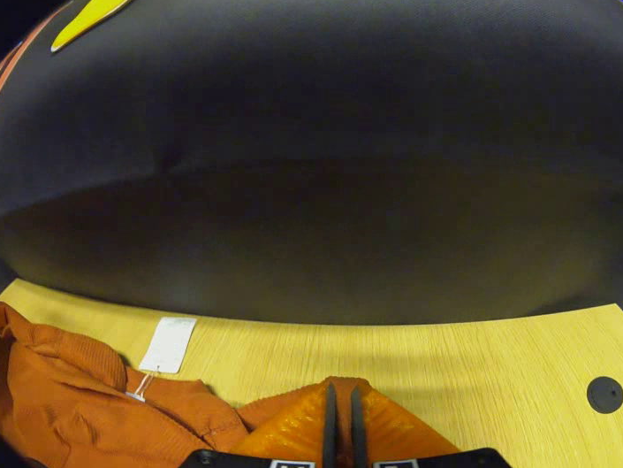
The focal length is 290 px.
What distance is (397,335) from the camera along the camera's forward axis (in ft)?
0.742

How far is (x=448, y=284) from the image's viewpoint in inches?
7.87

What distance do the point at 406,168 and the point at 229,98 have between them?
0.356 feet

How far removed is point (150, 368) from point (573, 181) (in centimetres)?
38.9

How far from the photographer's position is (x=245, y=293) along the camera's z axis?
0.756 feet

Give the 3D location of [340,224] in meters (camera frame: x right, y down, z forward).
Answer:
(0.018, -0.007, 0.178)

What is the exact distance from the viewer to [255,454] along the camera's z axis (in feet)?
0.217

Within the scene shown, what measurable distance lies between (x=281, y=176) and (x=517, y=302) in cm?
23.9

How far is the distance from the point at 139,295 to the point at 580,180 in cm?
41.4

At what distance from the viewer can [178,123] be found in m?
0.144

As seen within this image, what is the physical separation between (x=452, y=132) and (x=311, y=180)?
0.283 feet

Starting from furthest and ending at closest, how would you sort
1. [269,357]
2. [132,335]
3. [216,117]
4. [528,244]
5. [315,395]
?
[132,335]
[269,357]
[528,244]
[216,117]
[315,395]

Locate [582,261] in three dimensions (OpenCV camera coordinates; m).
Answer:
(0.245, 0.021, 0.167)

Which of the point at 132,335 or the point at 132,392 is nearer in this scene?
the point at 132,392

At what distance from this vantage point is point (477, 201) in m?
0.155

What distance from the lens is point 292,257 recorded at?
19.9 centimetres

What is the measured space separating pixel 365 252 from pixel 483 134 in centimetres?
11.6

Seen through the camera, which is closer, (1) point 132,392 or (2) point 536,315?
(1) point 132,392

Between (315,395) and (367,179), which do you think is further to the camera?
(367,179)

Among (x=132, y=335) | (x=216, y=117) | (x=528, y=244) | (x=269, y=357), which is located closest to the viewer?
(x=216, y=117)

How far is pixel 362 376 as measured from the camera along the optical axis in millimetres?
189

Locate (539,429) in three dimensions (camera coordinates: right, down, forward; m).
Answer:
(0.163, 0.160, 0.104)

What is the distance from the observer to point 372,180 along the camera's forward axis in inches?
6.17
